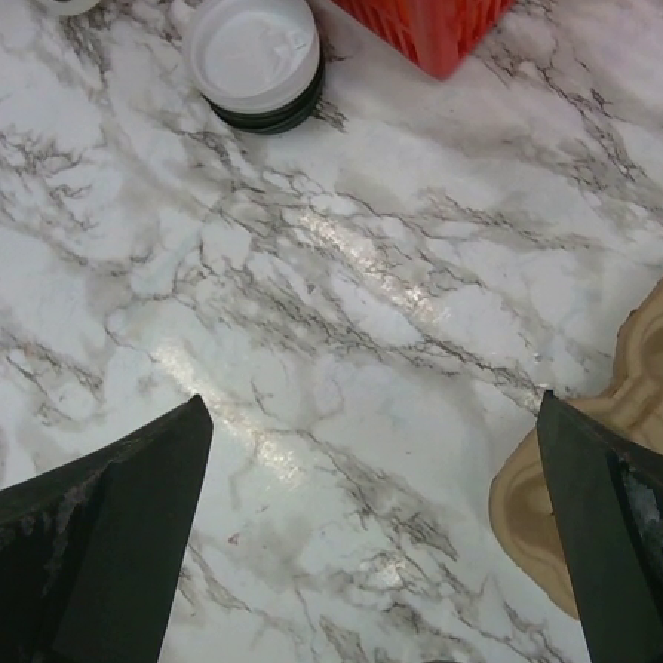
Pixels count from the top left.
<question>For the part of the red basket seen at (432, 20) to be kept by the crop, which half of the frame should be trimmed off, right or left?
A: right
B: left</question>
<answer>B</answer>
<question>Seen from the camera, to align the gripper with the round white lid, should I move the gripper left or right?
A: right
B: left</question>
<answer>B</answer>
